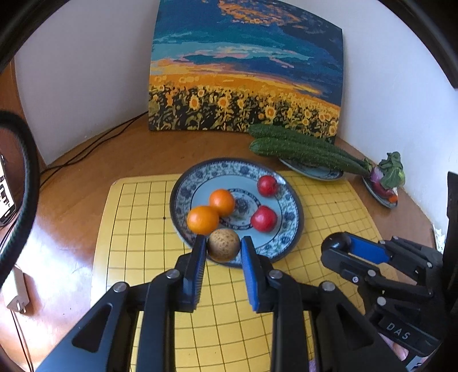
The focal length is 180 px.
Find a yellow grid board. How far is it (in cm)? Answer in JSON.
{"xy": [223, 336], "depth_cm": 12.9}
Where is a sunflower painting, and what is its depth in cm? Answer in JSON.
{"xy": [231, 65], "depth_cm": 29.9}
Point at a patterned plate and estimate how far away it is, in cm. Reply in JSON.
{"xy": [299, 168], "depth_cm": 30.1}
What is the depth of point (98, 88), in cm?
27.1
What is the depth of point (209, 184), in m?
0.25
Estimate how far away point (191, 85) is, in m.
0.31
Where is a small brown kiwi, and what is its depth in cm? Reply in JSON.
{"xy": [223, 243], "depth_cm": 11.3}
